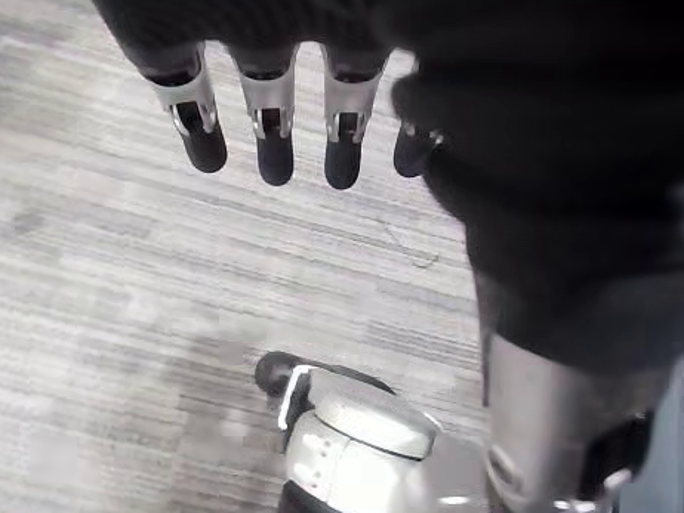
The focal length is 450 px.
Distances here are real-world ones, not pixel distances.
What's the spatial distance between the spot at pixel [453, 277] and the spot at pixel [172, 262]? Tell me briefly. approx 38.2 cm
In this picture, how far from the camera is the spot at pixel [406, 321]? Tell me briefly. Roughly 60.3 cm.
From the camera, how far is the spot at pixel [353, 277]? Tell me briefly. About 61.0 cm from the camera.
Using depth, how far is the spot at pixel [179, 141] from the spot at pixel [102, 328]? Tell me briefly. Roughly 27.3 cm.
